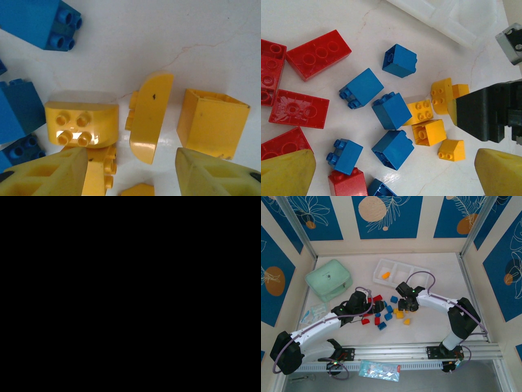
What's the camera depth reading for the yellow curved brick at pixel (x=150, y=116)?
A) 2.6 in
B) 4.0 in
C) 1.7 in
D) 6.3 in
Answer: B) 4.0 in
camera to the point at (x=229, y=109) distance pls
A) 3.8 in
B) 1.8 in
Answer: A) 3.8 in
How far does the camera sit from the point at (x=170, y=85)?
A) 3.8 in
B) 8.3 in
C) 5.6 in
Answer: A) 3.8 in
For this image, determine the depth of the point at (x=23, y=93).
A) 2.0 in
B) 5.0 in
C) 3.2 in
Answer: B) 5.0 in
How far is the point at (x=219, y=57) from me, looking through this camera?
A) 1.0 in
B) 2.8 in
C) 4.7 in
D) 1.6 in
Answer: C) 4.7 in
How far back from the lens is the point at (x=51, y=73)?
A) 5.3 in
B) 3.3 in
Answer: A) 5.3 in
